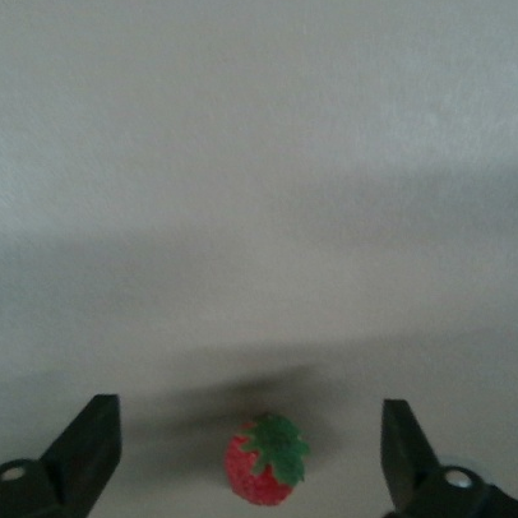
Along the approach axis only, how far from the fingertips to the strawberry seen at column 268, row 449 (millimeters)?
21 mm.
